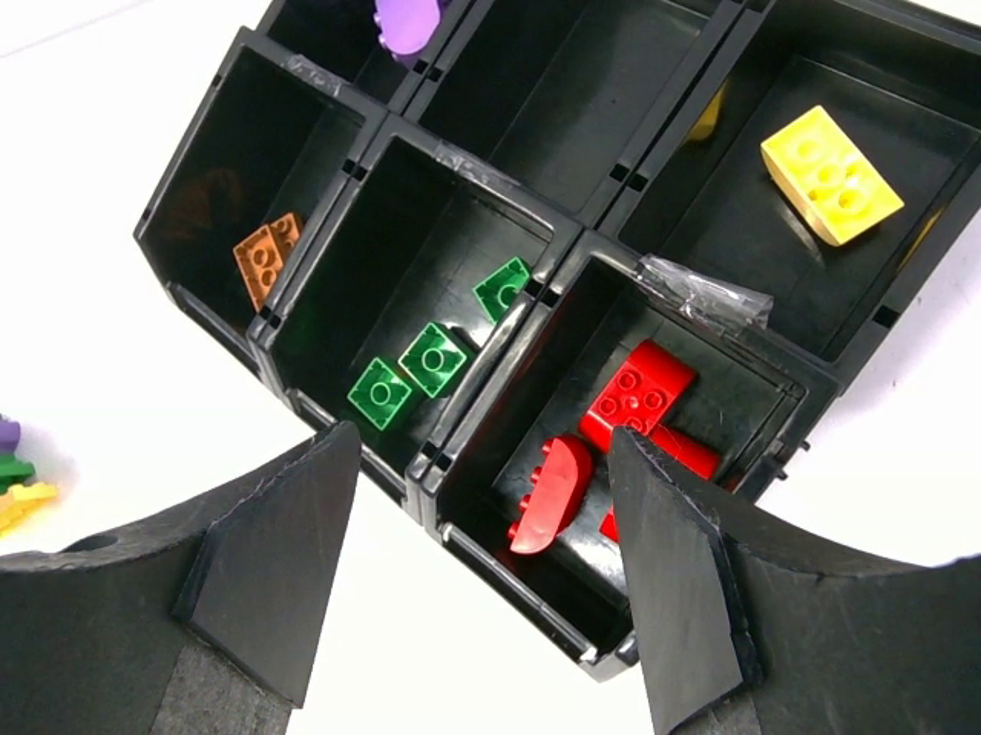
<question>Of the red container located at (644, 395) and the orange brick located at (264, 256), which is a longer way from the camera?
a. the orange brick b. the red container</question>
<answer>a. the orange brick</answer>
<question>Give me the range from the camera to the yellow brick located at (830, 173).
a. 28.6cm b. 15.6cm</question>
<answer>a. 28.6cm</answer>
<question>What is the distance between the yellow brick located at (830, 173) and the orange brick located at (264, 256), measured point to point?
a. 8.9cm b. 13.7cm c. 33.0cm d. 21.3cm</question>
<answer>c. 33.0cm</answer>
